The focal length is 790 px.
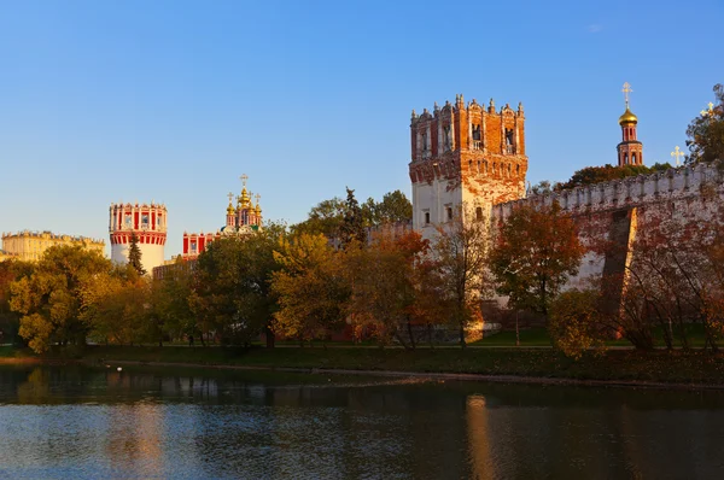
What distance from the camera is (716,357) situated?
111ft

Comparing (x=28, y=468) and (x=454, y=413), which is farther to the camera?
(x=454, y=413)

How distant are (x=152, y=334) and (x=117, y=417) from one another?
118 feet

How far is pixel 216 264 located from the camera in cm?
5844

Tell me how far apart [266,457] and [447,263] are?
1021 inches

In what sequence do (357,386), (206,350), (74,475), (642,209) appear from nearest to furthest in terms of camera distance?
(74,475)
(357,386)
(642,209)
(206,350)

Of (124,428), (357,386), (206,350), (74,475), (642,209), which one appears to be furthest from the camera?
(206,350)

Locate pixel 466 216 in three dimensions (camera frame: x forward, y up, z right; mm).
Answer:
(53875, 1609, 7136)

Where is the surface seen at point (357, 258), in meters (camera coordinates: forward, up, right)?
(46.97, -1.11, -0.25)

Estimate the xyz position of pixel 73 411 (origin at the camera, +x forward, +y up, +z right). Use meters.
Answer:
(30.75, -6.71, -11.28)

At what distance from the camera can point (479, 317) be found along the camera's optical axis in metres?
49.8

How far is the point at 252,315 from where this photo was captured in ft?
176

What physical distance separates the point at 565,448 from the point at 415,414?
794cm

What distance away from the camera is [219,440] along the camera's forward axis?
2350cm

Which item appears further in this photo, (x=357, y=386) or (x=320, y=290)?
(x=320, y=290)

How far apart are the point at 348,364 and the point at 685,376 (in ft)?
69.2

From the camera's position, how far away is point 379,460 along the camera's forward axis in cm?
2017

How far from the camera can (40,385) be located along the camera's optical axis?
43.3 metres

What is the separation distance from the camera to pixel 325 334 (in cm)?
5122

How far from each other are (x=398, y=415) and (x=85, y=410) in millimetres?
12651

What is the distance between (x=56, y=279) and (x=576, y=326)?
49.4m

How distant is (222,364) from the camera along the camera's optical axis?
5597cm

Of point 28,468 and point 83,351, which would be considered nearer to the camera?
point 28,468
